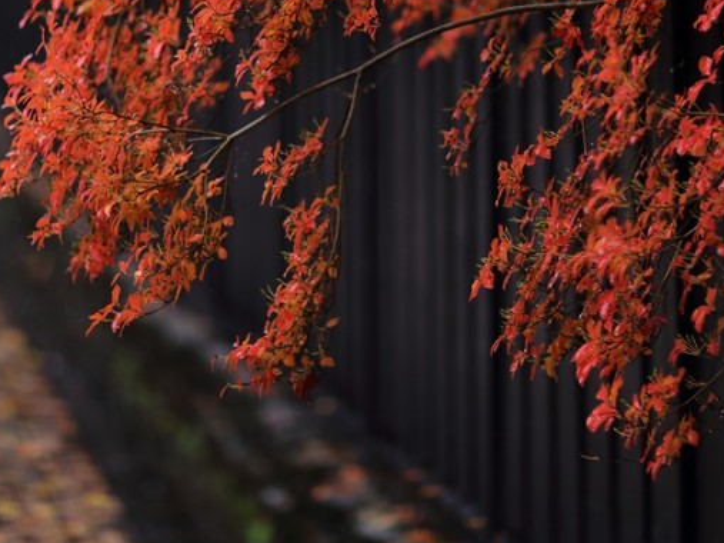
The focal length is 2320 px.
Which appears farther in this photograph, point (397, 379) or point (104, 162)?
point (397, 379)

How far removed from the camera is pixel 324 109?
9.44 meters

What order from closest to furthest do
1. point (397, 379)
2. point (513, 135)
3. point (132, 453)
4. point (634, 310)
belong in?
point (634, 310), point (513, 135), point (397, 379), point (132, 453)

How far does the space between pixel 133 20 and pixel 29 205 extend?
37.7 ft

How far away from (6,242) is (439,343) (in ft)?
29.5

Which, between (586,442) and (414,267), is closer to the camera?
(586,442)

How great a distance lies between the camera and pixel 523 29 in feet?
22.9

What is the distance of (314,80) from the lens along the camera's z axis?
9.43 meters

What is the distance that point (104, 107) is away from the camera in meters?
5.05

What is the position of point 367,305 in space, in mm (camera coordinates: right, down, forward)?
(22, 129, 8934)

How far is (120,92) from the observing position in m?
5.51

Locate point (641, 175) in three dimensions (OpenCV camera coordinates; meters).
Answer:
(0.68, -0.23, 5.64)

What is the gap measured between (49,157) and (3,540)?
3929 millimetres

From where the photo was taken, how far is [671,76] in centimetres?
591

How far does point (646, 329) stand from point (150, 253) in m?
1.19

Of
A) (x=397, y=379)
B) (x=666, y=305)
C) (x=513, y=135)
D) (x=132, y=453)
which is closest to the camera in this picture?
(x=666, y=305)

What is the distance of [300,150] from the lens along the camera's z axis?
5.14 metres

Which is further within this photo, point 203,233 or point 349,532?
point 349,532

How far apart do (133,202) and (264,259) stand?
19.2 ft

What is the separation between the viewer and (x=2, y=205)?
57.6 ft

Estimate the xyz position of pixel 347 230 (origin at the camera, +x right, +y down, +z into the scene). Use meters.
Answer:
(-0.06, -0.16, 9.16)

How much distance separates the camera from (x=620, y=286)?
4.26 meters

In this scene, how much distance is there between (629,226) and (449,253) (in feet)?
11.6
